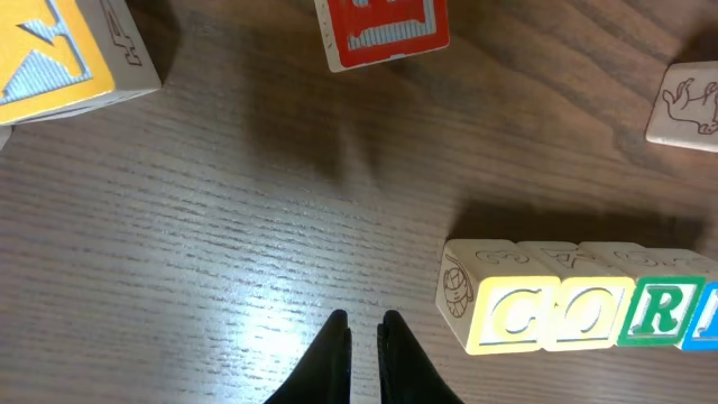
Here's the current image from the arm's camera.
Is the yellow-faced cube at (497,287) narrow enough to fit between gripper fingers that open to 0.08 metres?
yes
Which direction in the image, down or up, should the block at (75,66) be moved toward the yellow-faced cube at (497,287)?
down
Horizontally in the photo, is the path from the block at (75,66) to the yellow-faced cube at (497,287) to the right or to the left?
right
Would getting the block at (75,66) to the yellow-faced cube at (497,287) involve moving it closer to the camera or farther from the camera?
farther
